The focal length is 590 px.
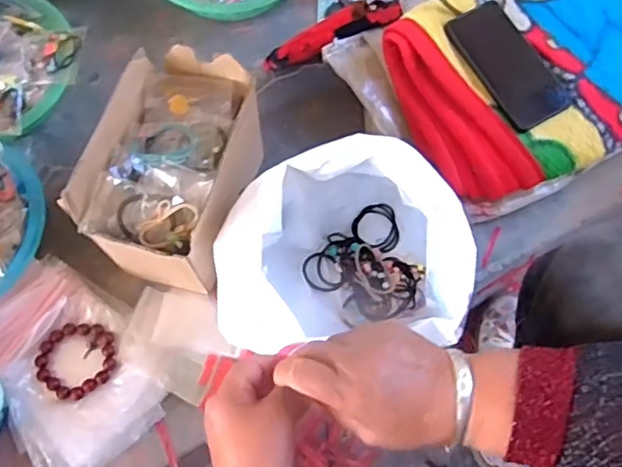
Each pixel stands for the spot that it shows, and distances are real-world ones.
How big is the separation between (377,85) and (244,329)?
0.343 metres

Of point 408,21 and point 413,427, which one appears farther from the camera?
point 408,21

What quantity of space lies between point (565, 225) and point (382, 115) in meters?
0.271

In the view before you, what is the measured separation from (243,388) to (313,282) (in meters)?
0.281

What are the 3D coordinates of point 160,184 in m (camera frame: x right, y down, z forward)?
(-0.148, -0.048, 0.578)

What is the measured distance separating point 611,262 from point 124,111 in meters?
0.461

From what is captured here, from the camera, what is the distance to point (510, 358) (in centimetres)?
38.4

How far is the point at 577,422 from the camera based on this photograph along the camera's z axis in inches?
13.74

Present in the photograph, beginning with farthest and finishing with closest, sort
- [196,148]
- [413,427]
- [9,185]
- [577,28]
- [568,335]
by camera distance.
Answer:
[577,28], [9,185], [196,148], [568,335], [413,427]

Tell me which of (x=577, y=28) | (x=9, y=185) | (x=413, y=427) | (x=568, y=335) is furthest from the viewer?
(x=577, y=28)

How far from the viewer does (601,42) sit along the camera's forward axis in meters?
0.719

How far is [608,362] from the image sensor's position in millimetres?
365

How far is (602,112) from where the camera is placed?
27.60 inches

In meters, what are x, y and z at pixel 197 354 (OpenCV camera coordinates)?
(-0.128, 0.137, 0.668)

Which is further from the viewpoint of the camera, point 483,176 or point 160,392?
point 483,176

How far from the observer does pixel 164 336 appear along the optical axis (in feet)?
2.191

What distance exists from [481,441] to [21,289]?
49.7cm

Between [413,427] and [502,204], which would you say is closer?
[413,427]

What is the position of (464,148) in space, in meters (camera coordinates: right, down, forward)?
(0.182, -0.101, 0.699)

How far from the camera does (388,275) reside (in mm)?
688

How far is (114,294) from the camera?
703 mm

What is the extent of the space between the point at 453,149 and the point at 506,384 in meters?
0.382

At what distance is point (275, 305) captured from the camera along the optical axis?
1.970 ft
